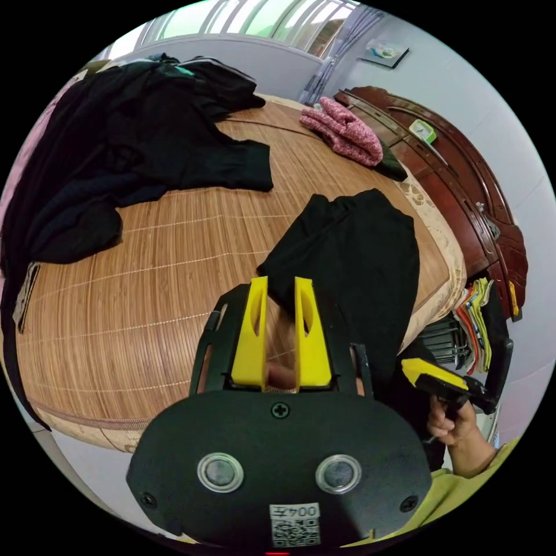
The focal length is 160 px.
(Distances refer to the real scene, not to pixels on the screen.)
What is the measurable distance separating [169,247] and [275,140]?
514 mm

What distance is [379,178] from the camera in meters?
0.663

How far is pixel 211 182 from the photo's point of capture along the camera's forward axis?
0.261 metres

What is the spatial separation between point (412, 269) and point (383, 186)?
54.1 centimetres

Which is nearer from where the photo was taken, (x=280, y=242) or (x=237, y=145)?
(x=280, y=242)

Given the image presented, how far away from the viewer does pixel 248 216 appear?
273mm

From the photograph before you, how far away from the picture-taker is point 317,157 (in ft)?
1.549

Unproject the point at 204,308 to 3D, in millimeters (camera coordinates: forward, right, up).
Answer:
(193, -94, -33)

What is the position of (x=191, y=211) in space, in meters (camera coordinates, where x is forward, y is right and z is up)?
(0.240, -0.148, 0.122)

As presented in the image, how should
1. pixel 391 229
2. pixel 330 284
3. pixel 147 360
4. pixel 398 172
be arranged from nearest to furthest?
1. pixel 147 360
2. pixel 330 284
3. pixel 391 229
4. pixel 398 172

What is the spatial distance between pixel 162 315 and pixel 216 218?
172 millimetres

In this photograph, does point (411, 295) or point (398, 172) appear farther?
point (398, 172)

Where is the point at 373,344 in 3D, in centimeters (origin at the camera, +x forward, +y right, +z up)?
(23.6, 15.9, -10.2)

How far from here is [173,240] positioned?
0.211 meters

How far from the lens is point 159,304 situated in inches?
6.87

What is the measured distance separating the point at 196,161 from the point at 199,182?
78 mm

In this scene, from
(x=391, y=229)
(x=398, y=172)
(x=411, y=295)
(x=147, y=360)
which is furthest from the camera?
(x=398, y=172)

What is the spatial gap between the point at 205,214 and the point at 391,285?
0.387 metres

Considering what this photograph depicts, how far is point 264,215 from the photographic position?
28.5 centimetres

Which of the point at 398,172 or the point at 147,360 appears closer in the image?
the point at 147,360

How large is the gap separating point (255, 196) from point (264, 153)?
173 millimetres

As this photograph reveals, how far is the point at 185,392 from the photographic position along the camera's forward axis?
0.482ft

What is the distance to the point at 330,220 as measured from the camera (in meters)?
0.295
